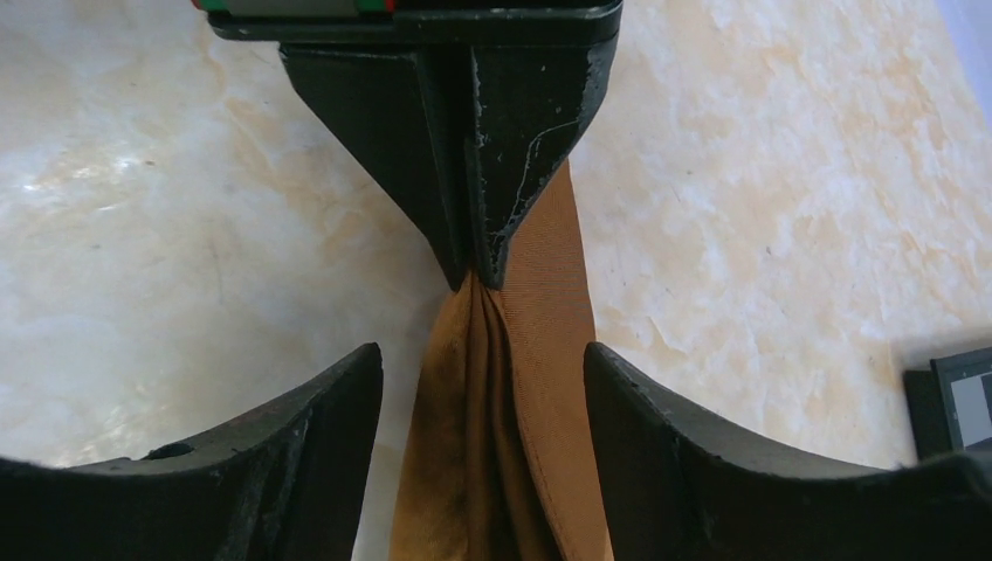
**How big is the sideways gap from the hand to the cloth at <501, 499>, and which way?**
0.5 cm right.

